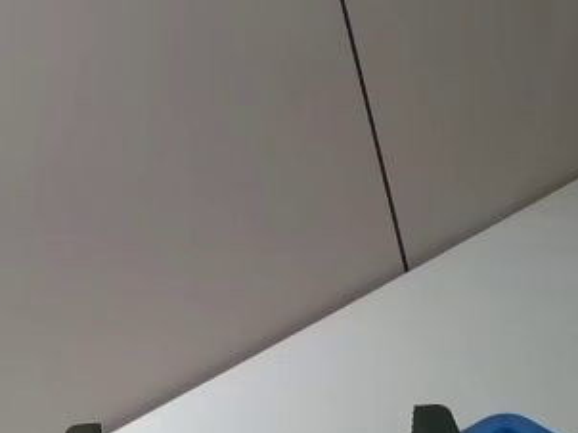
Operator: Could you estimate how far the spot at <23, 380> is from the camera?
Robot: 49.7 centimeters
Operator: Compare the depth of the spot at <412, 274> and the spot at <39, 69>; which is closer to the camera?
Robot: the spot at <39, 69>
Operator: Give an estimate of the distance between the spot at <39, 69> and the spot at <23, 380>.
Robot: 20.7 centimeters
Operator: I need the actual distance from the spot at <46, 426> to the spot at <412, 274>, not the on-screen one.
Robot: 31.8 centimeters
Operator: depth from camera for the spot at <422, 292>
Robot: 62.3 centimeters
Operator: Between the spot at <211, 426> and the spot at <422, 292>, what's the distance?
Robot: 20.9 centimeters
